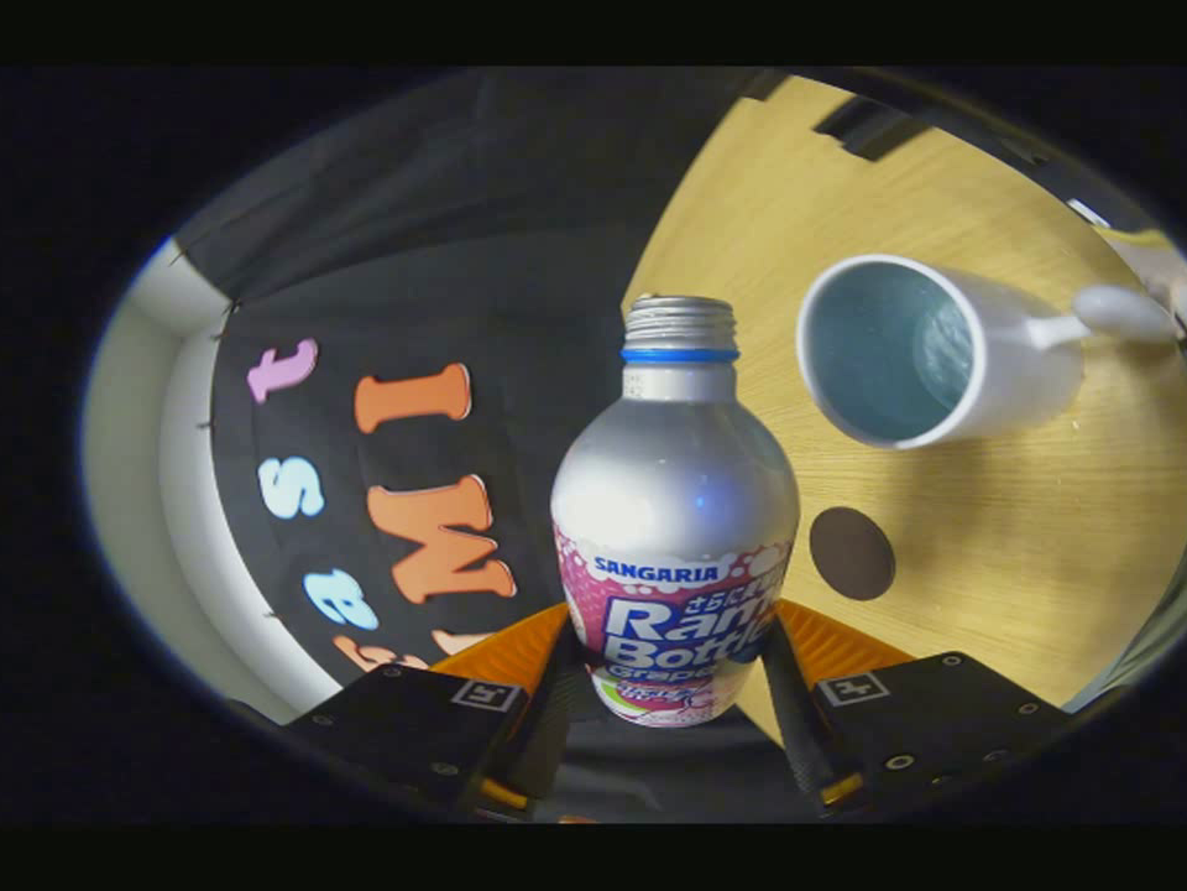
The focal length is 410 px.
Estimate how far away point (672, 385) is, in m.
0.085
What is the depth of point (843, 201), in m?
0.157
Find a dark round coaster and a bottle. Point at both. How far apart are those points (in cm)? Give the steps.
Dark round coaster: pixel (851, 552), depth ≈ 22.0 cm
Bottle: pixel (675, 490), depth ≈ 7.7 cm
Difference across the image ≈ 12.9 cm
Depth difference = 22.0 - 7.7 = 14.3 cm
Straight-line distance = √(difference across the image² + depth difference²) = √(12.9² + 14.3²) = 19.3 cm
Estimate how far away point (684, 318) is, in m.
0.081
